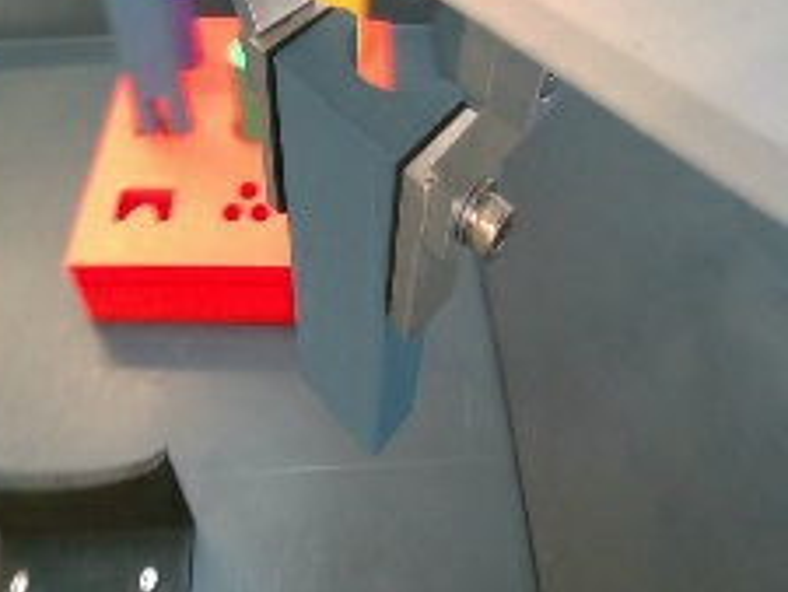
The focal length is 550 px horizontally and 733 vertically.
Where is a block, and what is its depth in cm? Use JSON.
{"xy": [344, 138], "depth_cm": 11.8}
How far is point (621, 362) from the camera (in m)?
0.314
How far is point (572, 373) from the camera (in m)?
0.337
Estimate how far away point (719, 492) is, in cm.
25.8
